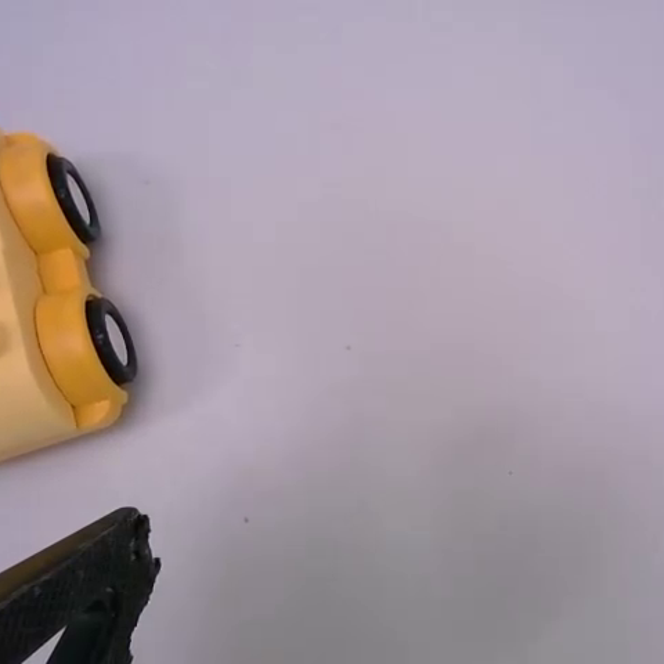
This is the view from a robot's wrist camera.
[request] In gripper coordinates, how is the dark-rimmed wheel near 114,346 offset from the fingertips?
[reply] Left by 8.3 centimeters, up by 0.6 centimeters, forward by 6.3 centimeters
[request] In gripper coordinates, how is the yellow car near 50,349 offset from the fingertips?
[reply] Left by 9.2 centimeters, up by 1.1 centimeters, forward by 5.1 centimeters
